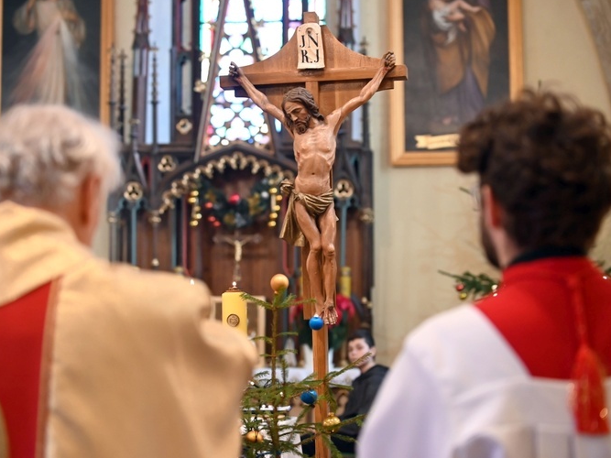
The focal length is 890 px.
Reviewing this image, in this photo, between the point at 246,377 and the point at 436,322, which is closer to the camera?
the point at 436,322

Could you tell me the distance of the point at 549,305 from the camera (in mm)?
1554

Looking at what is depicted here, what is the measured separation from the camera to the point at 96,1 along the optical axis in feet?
29.4

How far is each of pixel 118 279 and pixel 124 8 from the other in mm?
7929

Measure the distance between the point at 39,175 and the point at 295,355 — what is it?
6.80 metres

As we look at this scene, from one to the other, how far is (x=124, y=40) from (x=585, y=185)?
26.4ft

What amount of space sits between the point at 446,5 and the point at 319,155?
5.31 m

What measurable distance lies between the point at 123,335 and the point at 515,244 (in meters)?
0.71

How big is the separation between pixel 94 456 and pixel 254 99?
2736 millimetres

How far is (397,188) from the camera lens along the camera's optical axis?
28.5ft

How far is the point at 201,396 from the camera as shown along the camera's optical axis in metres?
1.69

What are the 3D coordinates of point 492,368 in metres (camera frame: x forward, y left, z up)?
(1.48, -0.31, -0.23)

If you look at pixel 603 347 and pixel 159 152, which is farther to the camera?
pixel 159 152

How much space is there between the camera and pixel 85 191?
5.48 feet

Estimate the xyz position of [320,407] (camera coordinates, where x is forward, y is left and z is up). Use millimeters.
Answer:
(3468, -57, -691)

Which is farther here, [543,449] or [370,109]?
[370,109]

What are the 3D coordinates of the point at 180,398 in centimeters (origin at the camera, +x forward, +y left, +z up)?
(164, 23, -31)

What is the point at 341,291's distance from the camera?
25.7 feet

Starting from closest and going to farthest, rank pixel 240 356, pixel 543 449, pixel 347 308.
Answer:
1. pixel 543 449
2. pixel 240 356
3. pixel 347 308

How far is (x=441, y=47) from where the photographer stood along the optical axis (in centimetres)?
867

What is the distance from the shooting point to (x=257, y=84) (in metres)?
4.22

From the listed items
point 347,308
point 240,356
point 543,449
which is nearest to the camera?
point 543,449

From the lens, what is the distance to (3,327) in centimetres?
159
